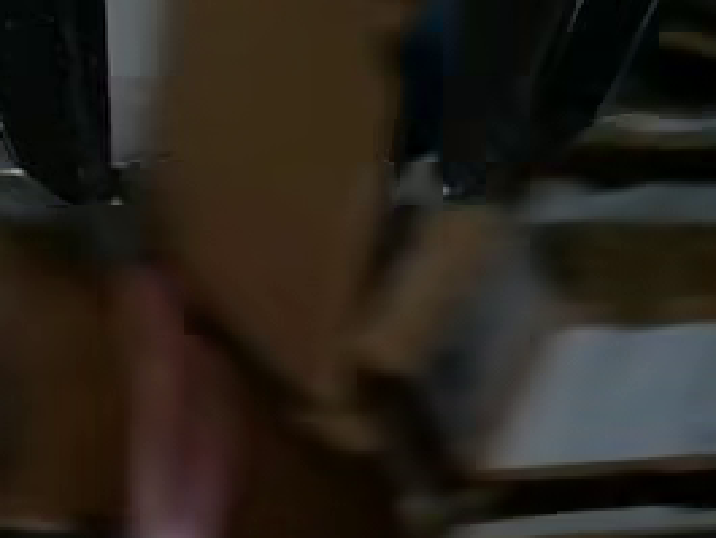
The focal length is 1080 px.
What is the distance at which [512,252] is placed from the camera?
0.531 m

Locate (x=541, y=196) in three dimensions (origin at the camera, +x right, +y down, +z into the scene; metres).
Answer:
(0.082, -0.033, 0.513)

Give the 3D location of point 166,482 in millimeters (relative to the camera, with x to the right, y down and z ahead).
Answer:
(-103, 115, 563)

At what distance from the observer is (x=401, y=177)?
1.794 feet

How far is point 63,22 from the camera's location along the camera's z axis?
7.9 cm

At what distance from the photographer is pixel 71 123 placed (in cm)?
9.0

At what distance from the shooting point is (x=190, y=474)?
0.571 meters

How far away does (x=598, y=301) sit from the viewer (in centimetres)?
49.9

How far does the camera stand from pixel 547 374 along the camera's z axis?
51.6 cm

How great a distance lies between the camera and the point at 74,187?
0.100 metres

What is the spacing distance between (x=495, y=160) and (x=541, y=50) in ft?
0.048

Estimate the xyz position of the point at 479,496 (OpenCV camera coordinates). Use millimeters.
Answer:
(63, 120, 576)

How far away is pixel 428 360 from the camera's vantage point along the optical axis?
0.591 m
